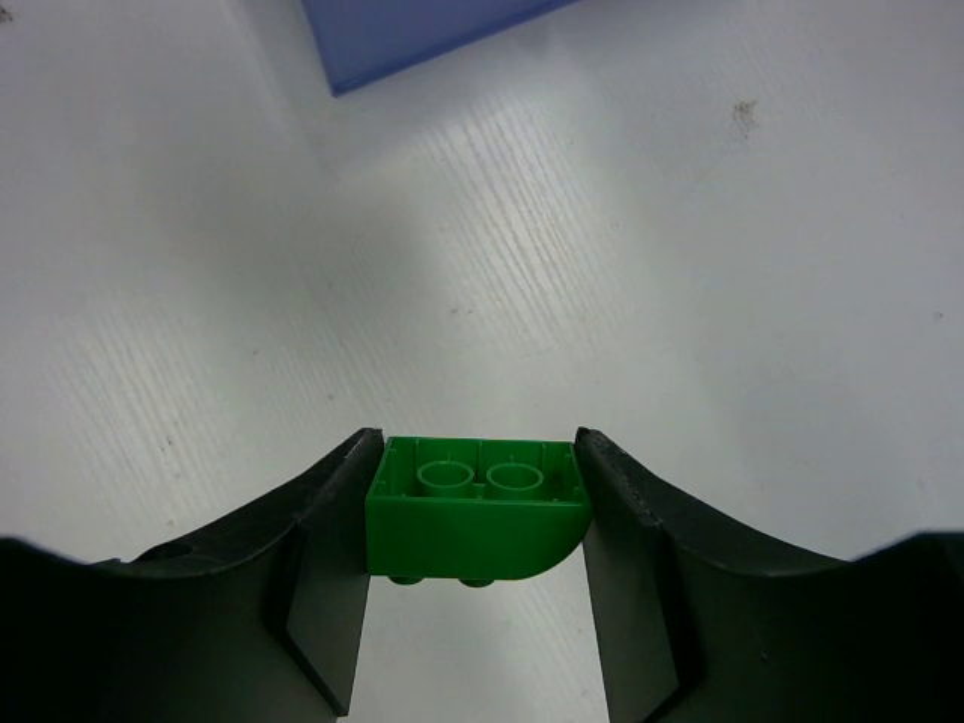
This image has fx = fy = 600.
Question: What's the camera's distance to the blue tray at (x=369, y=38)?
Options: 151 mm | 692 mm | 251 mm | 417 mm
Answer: 251 mm

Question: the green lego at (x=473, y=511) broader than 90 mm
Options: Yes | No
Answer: No

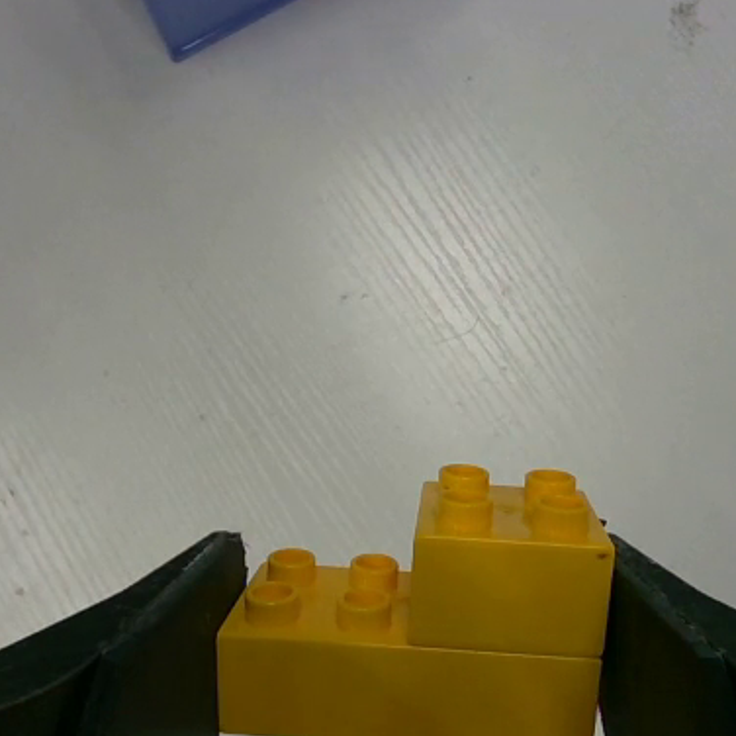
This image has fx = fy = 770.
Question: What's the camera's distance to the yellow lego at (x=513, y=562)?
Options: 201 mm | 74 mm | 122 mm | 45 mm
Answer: 122 mm

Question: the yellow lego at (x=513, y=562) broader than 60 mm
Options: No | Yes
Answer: No

